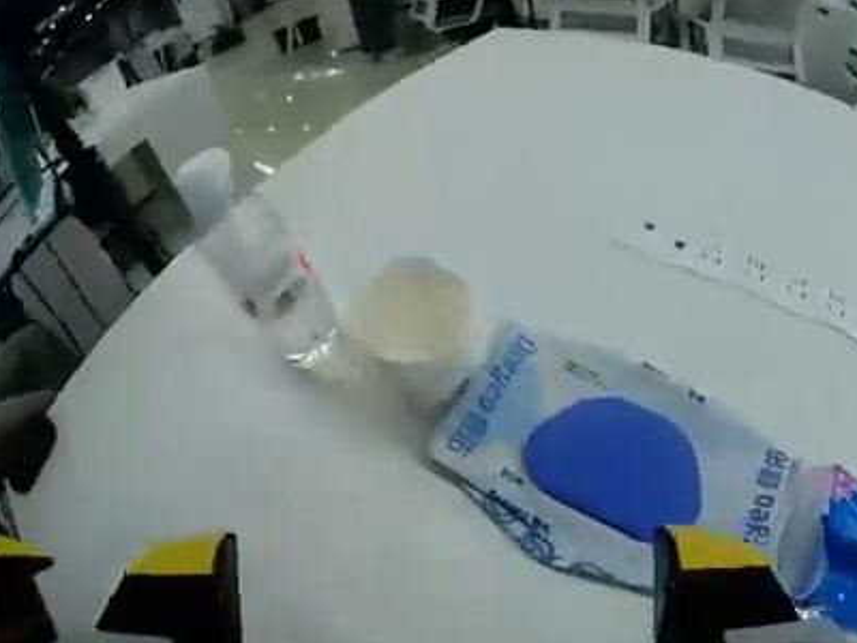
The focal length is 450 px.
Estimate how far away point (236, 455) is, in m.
0.306
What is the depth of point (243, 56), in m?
4.113
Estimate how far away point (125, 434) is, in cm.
33.9
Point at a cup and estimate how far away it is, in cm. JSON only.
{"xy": [414, 311], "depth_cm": 24.3}
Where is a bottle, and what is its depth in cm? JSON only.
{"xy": [247, 245], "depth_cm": 24.9}
